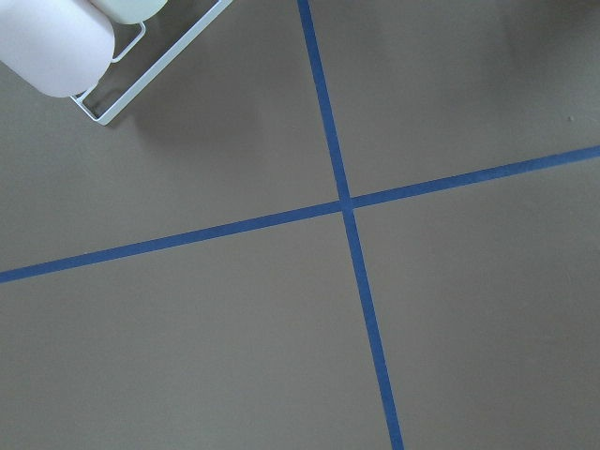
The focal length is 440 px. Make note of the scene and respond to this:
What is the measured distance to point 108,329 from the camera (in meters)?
0.40

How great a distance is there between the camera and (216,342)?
1.280 ft

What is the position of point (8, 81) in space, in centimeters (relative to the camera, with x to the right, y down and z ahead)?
(-27.7, -13.9, 41.2)

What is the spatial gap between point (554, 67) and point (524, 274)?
0.595ft

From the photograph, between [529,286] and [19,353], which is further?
[19,353]

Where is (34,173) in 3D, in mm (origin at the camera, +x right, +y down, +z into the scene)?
(-249, -50, 407)

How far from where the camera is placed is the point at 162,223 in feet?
1.30

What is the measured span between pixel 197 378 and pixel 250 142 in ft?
0.71

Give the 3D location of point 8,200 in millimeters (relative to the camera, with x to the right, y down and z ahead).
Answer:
(-274, -26, 408)

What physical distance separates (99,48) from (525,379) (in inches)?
16.72

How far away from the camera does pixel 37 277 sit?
0.40 metres

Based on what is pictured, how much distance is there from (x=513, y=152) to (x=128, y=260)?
355 millimetres

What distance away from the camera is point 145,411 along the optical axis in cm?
39.2

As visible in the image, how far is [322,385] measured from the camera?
1.255 feet

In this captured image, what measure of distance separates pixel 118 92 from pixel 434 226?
0.31 metres

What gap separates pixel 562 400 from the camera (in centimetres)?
36.8

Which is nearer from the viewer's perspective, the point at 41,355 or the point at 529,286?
the point at 529,286

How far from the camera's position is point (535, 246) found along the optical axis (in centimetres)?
37.4

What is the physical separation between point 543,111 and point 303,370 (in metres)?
0.31

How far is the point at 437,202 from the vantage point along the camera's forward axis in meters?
0.38
